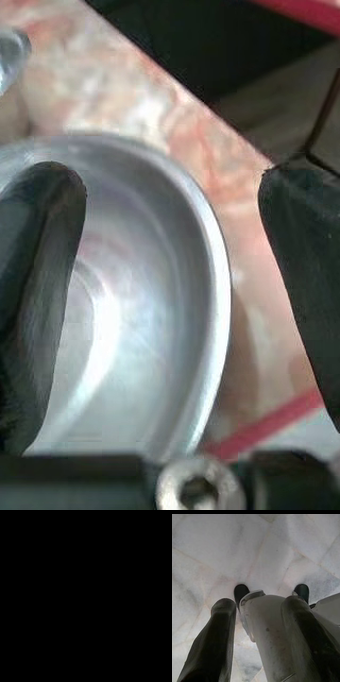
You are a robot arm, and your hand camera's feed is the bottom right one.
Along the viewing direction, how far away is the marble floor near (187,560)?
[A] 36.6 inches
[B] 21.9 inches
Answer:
[B]
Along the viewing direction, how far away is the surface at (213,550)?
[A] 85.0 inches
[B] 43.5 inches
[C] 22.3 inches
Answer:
[C]
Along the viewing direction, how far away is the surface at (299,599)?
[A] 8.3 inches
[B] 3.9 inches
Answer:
[B]
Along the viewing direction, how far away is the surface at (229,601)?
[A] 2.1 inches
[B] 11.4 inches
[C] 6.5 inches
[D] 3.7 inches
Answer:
[D]
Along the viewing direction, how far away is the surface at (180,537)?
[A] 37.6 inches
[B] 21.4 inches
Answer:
[B]
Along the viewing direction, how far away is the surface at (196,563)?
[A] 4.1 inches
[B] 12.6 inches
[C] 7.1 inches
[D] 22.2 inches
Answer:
[D]
